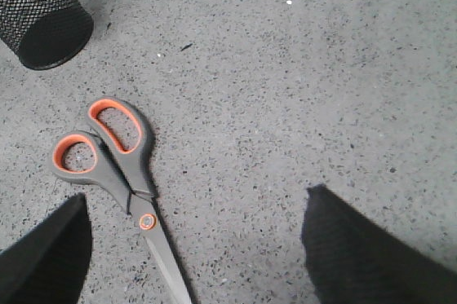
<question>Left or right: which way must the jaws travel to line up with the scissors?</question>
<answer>left</answer>
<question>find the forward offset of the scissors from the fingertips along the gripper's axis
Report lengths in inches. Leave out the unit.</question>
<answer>6.4</answer>
